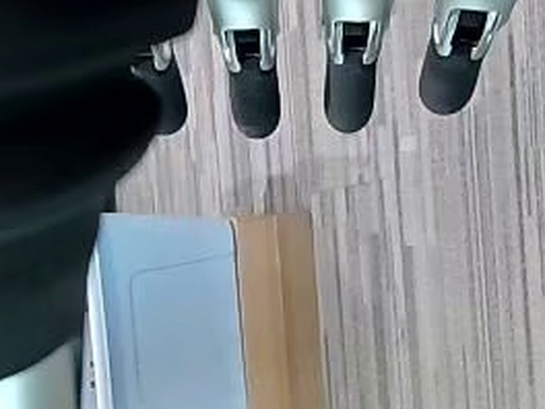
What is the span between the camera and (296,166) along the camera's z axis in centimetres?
121.9

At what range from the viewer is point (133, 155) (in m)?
0.07

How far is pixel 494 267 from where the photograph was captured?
802 mm

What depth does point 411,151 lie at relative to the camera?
0.92 meters

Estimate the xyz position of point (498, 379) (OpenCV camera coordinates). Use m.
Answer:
(0.289, 0.223, 0.809)

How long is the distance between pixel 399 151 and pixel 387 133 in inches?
1.56

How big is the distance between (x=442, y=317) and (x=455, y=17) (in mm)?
808

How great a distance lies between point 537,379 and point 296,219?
1.793ft

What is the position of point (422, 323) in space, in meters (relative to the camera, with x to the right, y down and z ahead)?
(0.220, 0.174, 0.935)

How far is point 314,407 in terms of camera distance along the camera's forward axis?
120.2cm

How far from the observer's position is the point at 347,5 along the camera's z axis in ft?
0.48

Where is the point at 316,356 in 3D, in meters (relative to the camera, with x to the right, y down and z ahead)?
(0.084, 0.285, 1.206)

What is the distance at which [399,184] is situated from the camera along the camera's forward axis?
3.132 ft

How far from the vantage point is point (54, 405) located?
7.6cm

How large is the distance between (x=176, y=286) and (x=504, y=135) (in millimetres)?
587

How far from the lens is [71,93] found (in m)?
0.06

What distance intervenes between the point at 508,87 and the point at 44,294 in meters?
0.77
